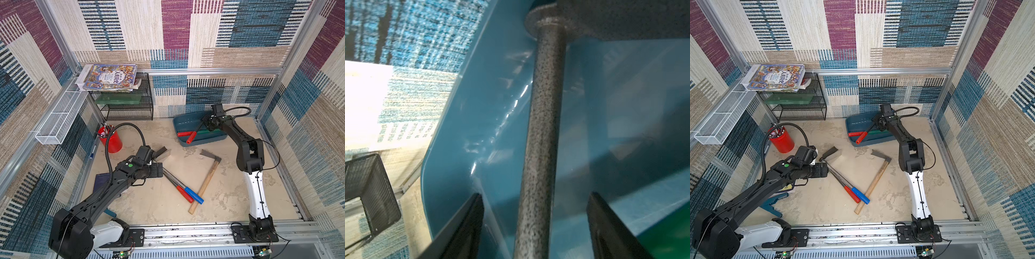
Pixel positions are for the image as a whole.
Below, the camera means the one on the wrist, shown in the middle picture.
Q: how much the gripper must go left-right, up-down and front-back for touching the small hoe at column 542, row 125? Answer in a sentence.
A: Along the gripper's own axes, the small hoe at column 542, row 125 is offset from the fingertips by 0.4 cm right, 2.5 cm up and 3.5 cm forward.
